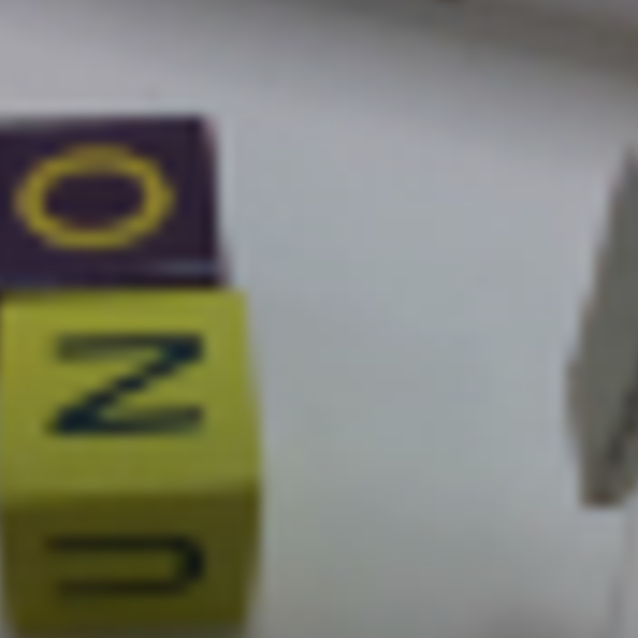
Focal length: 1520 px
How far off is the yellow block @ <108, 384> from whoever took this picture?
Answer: ~19.6 centimeters
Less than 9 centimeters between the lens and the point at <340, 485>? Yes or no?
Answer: No
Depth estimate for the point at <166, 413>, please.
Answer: ~19.3 centimeters
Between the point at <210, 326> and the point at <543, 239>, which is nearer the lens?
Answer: The point at <210, 326>
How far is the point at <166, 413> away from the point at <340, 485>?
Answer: ~4.4 centimeters
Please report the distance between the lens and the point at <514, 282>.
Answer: ~25.7 centimeters
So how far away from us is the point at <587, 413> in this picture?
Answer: ~19.2 centimeters
